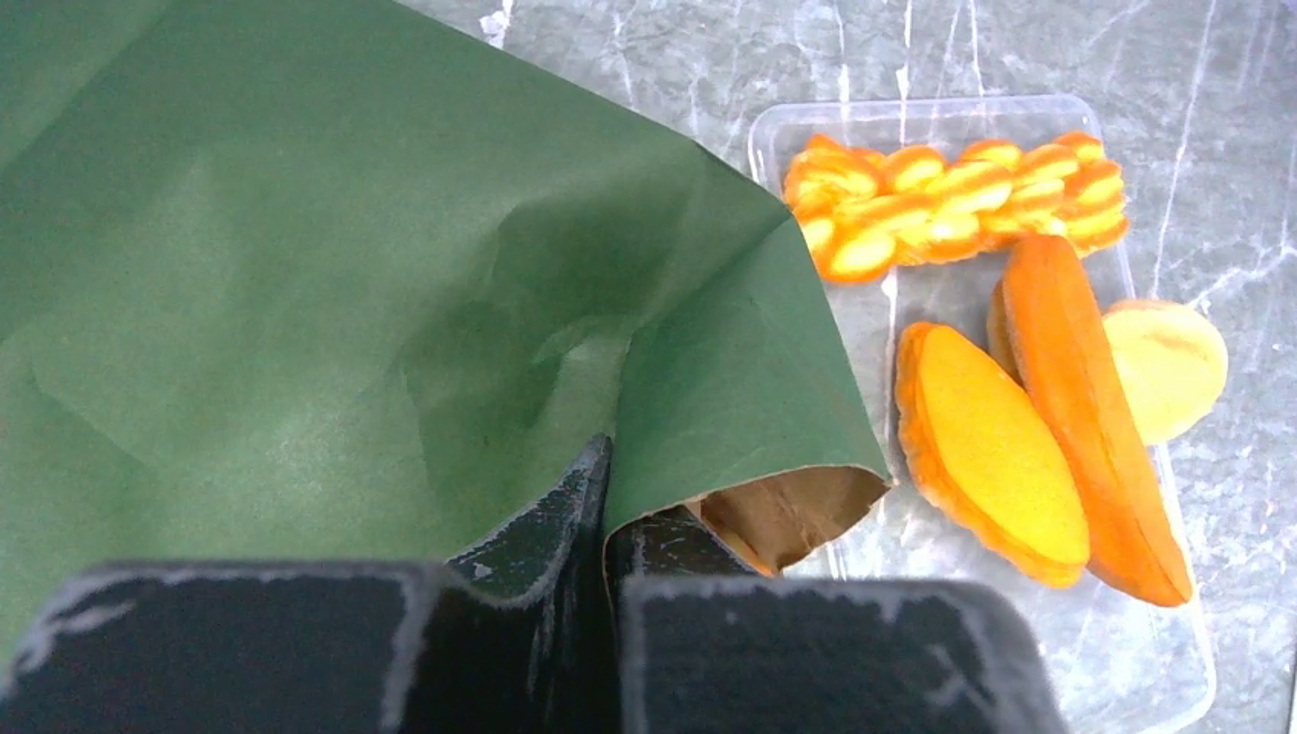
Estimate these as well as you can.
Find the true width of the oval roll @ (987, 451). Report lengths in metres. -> 0.067 metres.
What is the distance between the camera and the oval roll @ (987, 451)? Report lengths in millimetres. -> 310 millimetres.
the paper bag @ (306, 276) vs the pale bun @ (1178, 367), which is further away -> The pale bun.
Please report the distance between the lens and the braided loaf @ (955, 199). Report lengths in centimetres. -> 34.3 centimetres.
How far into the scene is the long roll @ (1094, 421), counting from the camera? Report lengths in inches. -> 12.5 inches.
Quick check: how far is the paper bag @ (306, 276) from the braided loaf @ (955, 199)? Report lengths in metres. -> 0.308 metres.
